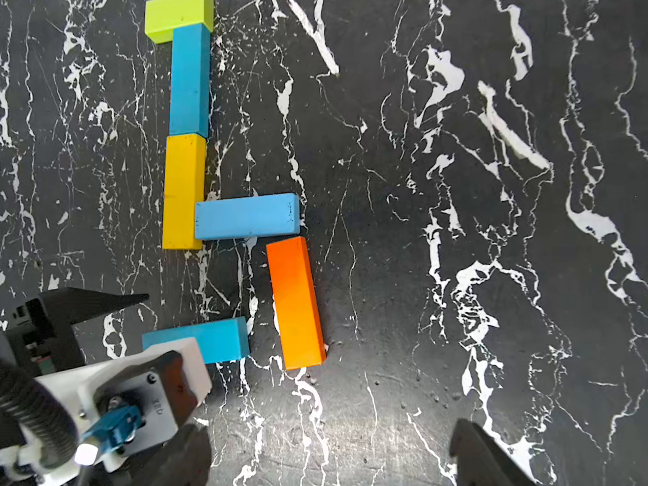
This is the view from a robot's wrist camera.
camera range to the flat orange bar = 10 in.
